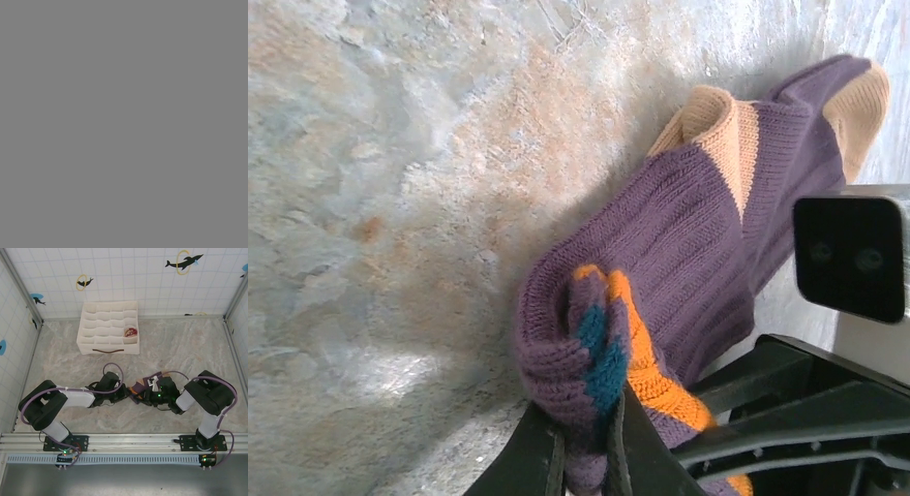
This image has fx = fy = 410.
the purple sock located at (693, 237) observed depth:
12 cm
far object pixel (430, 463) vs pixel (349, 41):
Pixel (430, 463)
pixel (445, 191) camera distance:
8 cm
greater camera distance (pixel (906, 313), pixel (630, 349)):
Pixel (906, 313)
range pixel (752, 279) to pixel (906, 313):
5 cm
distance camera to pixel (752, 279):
16 cm
